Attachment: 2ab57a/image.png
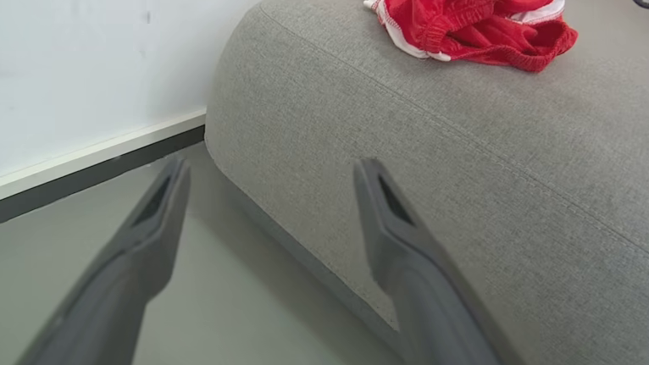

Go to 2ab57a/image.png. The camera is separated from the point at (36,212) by 51.2 centimeters.
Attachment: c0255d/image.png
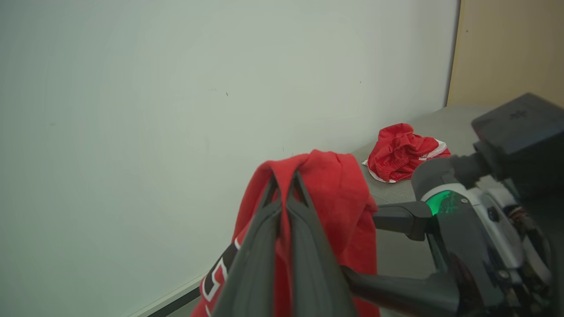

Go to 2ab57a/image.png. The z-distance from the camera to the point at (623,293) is 32.7 centimeters.
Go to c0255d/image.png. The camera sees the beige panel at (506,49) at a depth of 93.5 centimeters.
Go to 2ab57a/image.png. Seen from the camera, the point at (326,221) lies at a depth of 44.4 centimeters.
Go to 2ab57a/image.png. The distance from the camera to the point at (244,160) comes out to 48.5 centimeters.
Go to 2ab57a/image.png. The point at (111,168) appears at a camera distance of 58.0 centimeters.
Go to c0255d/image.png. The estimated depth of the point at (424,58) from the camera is 105.8 centimeters.
